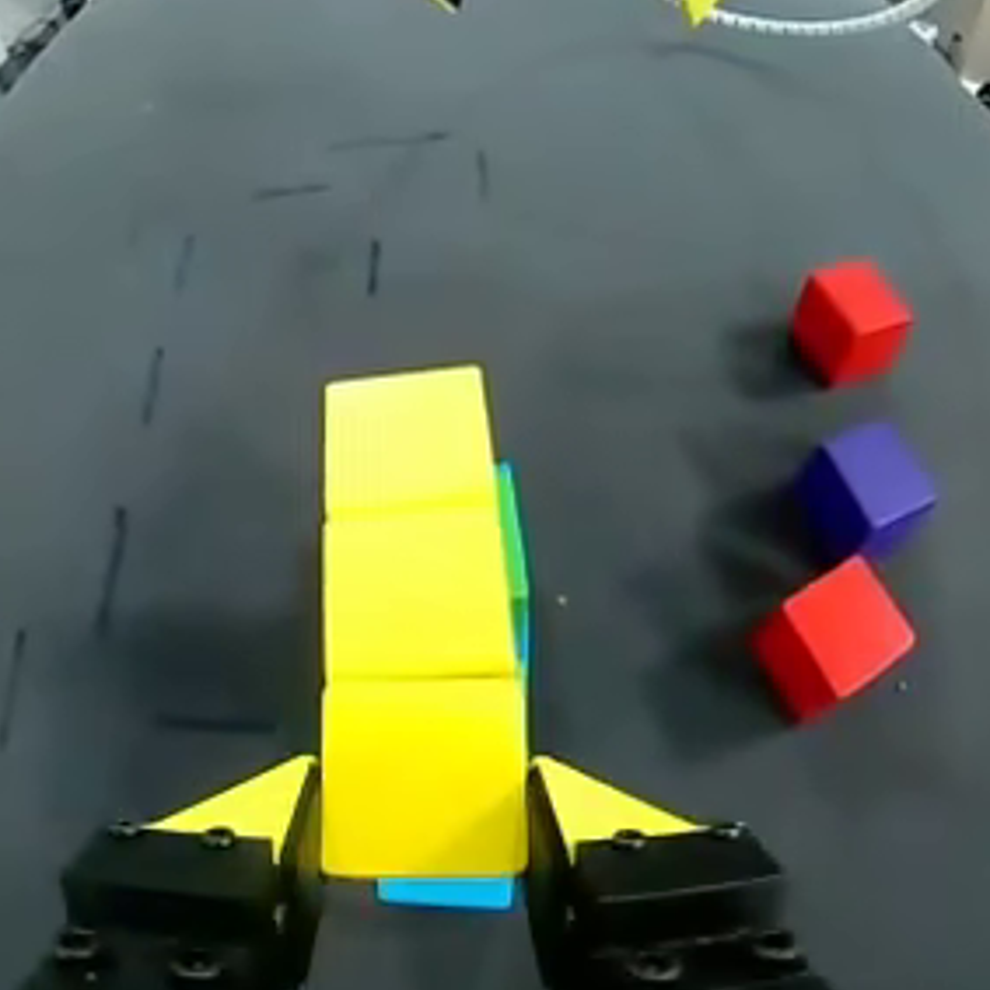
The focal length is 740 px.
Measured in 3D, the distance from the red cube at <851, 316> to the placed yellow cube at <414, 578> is 19.1cm.
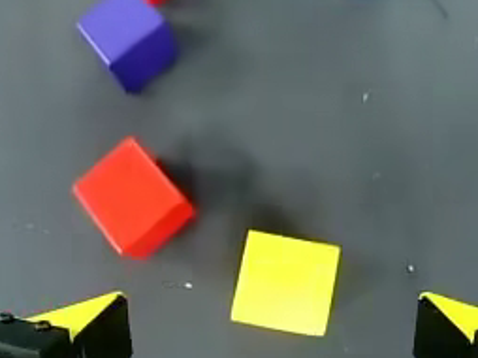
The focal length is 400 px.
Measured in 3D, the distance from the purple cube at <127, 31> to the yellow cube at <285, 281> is 11.2cm.
